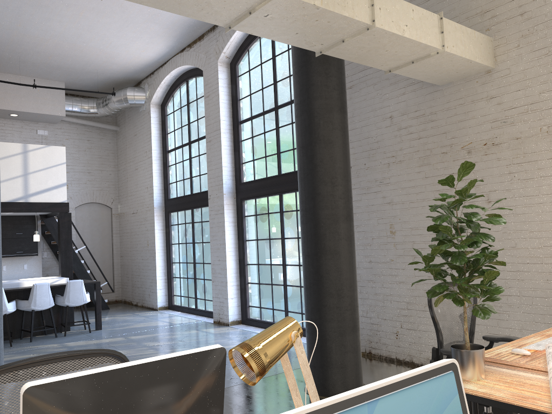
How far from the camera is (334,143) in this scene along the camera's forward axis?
4.53m

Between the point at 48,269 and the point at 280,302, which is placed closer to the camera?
the point at 280,302

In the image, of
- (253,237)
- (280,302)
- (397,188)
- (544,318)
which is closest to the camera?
(544,318)

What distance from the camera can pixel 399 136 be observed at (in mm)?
5453

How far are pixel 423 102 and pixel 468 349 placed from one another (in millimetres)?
3457

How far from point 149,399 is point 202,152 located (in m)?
8.85

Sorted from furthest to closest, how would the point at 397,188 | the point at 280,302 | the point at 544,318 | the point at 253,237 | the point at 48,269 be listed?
the point at 48,269, the point at 253,237, the point at 280,302, the point at 397,188, the point at 544,318

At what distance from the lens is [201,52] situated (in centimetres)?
909

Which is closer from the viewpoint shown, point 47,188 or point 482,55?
point 482,55

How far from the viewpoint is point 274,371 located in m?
5.36

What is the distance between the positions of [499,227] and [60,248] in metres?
7.85

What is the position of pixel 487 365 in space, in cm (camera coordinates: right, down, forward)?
(114, 81, 258)

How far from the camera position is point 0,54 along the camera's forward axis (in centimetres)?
951

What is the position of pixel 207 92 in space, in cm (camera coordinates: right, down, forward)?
(-127, -227, 891)

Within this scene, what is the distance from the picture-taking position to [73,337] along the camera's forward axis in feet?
26.4

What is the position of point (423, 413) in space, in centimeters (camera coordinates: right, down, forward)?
(28, 38, 92)

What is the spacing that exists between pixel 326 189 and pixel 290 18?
1670 mm

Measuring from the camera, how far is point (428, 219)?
5.16m

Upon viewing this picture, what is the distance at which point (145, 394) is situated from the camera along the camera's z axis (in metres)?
1.12

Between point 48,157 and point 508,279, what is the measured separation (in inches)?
325

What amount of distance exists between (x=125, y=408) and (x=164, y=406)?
0.32 feet

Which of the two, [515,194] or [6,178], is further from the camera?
[6,178]

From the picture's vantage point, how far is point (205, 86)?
29.4ft
